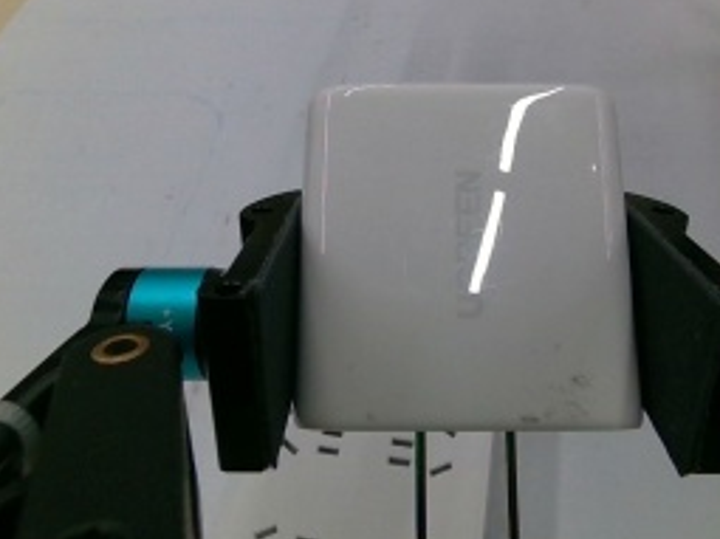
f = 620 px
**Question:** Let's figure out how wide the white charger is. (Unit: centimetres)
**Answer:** Around 4.1cm across.

